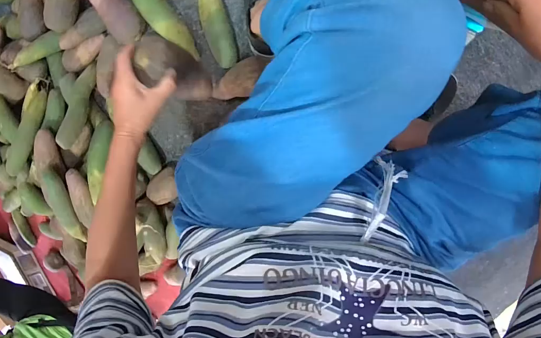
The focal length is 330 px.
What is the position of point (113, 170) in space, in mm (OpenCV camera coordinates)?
(-202, 8, 387)

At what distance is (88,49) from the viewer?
625mm

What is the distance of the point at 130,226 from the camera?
0.392 metres

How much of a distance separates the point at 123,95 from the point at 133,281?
0.811 ft

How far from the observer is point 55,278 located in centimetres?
103.3

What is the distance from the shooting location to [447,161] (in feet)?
1.178

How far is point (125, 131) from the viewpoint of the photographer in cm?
40.5

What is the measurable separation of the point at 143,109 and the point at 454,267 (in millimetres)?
470

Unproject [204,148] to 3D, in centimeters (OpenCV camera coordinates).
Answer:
(-7.6, -2.2, 36.8)

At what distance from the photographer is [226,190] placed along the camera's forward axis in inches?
13.21

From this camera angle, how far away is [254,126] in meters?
0.285

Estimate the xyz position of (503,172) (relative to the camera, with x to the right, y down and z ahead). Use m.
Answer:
(0.257, 0.013, 0.299)

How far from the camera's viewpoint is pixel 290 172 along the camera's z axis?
272 millimetres

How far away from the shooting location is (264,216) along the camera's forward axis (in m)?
0.341
